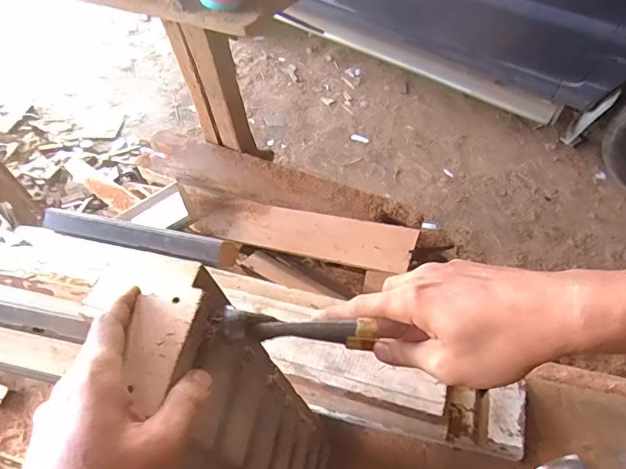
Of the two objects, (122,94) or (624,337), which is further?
(122,94)

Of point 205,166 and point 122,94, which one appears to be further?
point 122,94

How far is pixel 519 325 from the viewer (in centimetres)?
25.7

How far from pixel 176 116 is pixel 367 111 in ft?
3.25

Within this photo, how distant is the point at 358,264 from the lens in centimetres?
104.0

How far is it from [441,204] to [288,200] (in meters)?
1.01

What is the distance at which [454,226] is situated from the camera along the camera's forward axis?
197.6 cm

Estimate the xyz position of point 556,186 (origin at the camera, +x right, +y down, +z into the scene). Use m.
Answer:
(1.062, -0.211, 2.032)

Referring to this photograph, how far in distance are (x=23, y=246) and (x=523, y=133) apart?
2022mm

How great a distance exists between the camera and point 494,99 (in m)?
2.02

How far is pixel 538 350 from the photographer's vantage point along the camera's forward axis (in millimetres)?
254

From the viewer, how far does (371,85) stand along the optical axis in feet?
7.97

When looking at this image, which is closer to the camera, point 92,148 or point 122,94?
point 92,148

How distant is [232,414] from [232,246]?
2.516 ft

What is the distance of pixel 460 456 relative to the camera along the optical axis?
743 millimetres

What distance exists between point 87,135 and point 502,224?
200.7 centimetres

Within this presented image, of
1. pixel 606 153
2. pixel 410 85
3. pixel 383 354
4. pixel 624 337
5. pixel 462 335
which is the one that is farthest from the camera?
pixel 410 85

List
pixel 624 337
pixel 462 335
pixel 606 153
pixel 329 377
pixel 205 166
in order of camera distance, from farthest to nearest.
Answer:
1. pixel 606 153
2. pixel 205 166
3. pixel 329 377
4. pixel 462 335
5. pixel 624 337

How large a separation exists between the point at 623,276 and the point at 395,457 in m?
0.60

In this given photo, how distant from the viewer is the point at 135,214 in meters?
1.20

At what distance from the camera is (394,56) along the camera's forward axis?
7.446ft

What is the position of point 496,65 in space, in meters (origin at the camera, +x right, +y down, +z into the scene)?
(0.761, -0.701, 1.930)

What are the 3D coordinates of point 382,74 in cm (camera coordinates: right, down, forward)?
(36.5, -84.2, 245.2)
